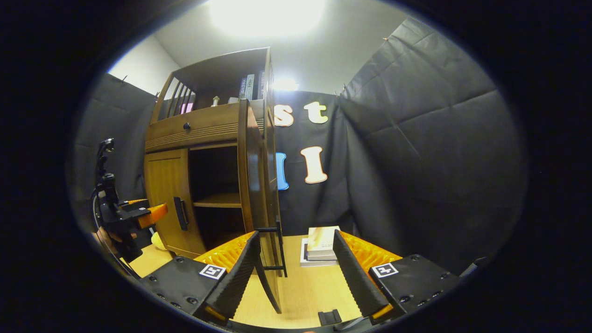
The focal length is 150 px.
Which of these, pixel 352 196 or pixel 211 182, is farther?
pixel 352 196

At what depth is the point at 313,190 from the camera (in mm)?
1167

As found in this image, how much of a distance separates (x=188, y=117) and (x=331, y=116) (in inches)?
46.90

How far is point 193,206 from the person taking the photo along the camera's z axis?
0.419 m

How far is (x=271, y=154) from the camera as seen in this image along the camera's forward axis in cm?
58.0

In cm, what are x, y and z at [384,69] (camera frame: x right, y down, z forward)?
(49.6, -62.8, 57.0)

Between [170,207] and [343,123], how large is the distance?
1382 millimetres

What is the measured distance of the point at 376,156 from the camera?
2.679ft

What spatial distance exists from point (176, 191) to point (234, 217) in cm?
43.8

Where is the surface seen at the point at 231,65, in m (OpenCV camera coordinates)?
(-0.343, -0.617, 0.572)

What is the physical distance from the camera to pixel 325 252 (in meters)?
0.513

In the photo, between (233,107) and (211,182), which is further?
(211,182)

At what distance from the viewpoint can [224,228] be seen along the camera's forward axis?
2.500 feet

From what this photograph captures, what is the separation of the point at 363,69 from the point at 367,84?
0.163m

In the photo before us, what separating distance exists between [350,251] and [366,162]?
37.70 inches

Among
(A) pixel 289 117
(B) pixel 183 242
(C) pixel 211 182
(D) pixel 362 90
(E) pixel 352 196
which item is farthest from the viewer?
(A) pixel 289 117

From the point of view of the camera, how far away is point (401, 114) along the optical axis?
0.535m

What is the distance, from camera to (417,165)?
0.481m

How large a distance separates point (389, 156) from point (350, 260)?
753 millimetres

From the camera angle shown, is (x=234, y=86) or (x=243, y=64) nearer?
(x=243, y=64)

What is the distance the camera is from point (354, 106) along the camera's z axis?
1024 mm

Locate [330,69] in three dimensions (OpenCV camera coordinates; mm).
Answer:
(434, -1391, 1486)

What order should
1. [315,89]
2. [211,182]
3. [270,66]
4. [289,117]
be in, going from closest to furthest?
[270,66]
[211,182]
[289,117]
[315,89]
